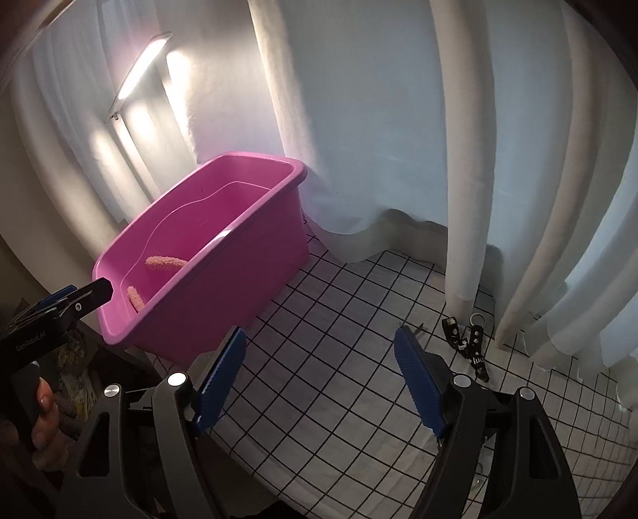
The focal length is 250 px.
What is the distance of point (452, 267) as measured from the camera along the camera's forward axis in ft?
0.924

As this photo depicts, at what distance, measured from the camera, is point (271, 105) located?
0.352m

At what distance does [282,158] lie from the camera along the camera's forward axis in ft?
1.131

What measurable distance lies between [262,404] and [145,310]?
0.681 ft

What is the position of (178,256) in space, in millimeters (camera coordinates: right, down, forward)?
(-291, -32, 441)

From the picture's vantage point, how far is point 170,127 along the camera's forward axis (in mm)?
482

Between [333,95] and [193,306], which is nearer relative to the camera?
[333,95]

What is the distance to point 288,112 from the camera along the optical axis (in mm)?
260

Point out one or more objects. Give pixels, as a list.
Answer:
- key ring (467, 343)

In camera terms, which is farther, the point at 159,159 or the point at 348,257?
the point at 159,159

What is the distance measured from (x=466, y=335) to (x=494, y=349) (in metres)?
0.055

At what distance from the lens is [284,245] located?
0.374 metres

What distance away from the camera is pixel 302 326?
381 mm

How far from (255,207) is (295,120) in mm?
123

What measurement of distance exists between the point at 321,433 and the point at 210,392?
269mm

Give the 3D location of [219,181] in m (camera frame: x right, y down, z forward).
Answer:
(-0.206, -0.186, 0.448)

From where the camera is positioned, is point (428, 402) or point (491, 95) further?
point (491, 95)

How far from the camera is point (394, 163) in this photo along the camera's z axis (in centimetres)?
32.0
